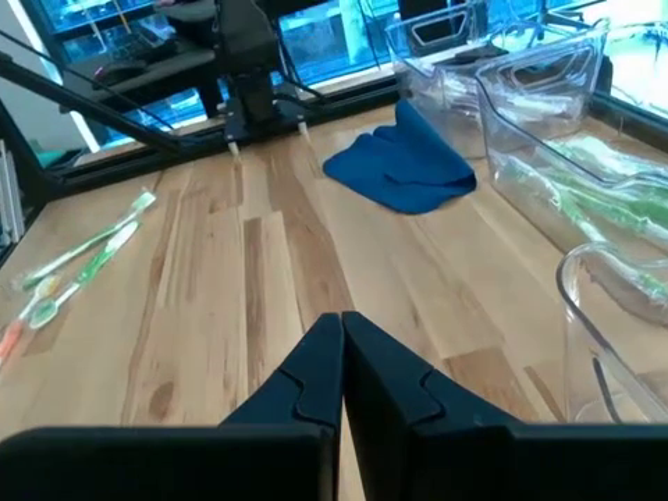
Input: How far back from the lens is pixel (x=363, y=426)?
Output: Approximately 0.082 metres.
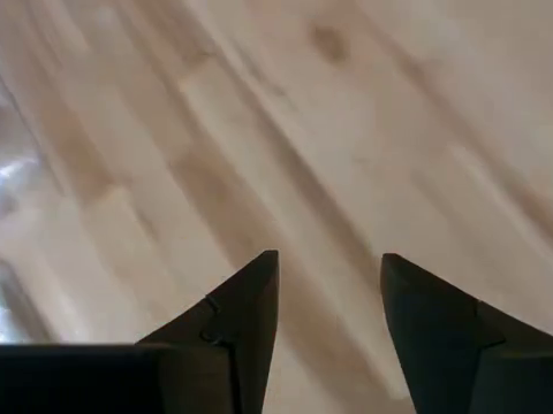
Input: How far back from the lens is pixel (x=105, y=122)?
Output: Approximately 0.317 metres.
